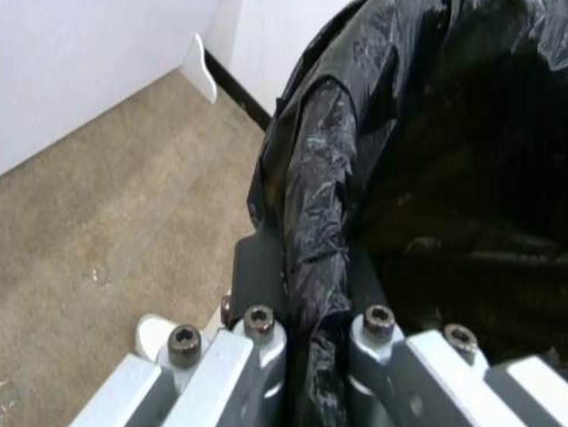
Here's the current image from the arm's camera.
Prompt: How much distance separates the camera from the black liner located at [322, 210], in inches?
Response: Around 4.4 inches.

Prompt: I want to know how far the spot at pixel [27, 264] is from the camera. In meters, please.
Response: Maybe 0.576 meters.

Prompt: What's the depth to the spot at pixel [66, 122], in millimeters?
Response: Depth: 719 millimeters.

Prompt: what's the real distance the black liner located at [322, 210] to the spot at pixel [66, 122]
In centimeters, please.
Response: I'd say 76.6 centimeters.

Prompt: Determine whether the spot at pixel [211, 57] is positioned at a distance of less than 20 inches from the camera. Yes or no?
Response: no

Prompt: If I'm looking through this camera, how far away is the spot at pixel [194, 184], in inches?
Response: Maybe 36.9 inches.

